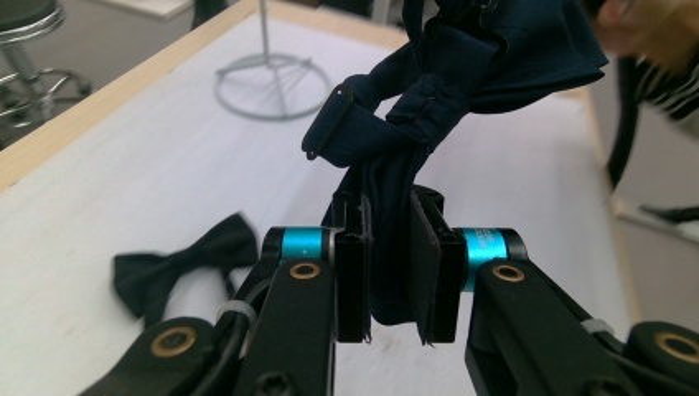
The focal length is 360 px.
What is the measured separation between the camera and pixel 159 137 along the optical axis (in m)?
0.351

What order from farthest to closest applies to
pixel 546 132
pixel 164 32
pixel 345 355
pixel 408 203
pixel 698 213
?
pixel 164 32 > pixel 698 213 > pixel 546 132 > pixel 345 355 > pixel 408 203

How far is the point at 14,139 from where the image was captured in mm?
1156

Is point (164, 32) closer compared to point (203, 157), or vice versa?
point (203, 157)

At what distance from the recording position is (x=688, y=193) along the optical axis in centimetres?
140.1

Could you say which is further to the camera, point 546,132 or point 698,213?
point 698,213

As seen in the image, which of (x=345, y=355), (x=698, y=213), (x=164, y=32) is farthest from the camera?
(x=164, y=32)

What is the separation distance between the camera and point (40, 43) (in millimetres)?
1575

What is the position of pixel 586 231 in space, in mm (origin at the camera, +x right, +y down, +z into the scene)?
(221, 32, 332)

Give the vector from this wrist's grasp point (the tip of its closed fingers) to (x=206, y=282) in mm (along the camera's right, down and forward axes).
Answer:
(-113, 54, 145)

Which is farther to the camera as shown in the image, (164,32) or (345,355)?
(164,32)

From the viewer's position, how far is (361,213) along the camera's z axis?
0.087m

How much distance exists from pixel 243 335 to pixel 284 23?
56.4 centimetres

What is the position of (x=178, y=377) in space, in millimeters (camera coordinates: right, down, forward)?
(-24, 25, 50)

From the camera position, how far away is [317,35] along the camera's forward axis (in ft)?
1.722

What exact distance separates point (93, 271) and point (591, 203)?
442 mm

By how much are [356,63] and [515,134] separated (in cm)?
22.4

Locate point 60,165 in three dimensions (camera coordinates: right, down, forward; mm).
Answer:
(-257, -28, 314)

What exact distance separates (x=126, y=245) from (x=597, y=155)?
48.6 cm

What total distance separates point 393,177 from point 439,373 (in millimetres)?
193

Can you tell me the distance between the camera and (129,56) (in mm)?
1583

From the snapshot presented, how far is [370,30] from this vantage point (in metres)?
0.567

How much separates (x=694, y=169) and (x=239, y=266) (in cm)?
195.9

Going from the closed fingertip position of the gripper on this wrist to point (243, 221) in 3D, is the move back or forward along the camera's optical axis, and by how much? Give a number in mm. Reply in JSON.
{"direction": "forward", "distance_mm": 167}

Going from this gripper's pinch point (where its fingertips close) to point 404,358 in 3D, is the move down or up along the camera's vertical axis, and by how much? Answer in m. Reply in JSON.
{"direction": "down", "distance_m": 0.100}

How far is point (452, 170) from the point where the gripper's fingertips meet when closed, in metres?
0.271

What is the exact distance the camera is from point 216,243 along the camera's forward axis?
264 mm
